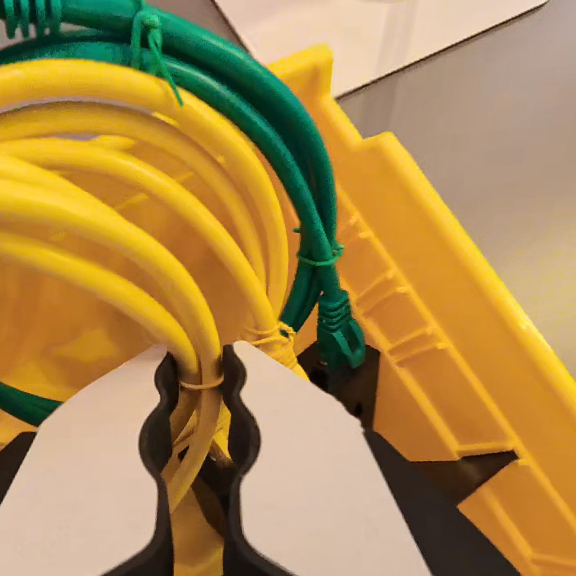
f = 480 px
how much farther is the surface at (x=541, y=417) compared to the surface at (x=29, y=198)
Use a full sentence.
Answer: Compared with the surface at (x=29, y=198), the surface at (x=541, y=417) is farther from the lens by 80 mm.
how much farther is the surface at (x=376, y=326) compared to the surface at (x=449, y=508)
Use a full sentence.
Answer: Compared with the surface at (x=449, y=508), the surface at (x=376, y=326) is farther from the lens by 110 mm.
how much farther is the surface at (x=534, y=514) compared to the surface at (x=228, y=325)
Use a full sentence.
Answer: Compared with the surface at (x=228, y=325), the surface at (x=534, y=514) is farther from the lens by 23 mm.
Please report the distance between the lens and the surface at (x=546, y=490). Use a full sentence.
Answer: The surface at (x=546, y=490) lies at roughly 165 mm from the camera.
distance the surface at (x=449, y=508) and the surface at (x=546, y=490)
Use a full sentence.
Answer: The distance from the surface at (x=449, y=508) to the surface at (x=546, y=490) is 109 mm.
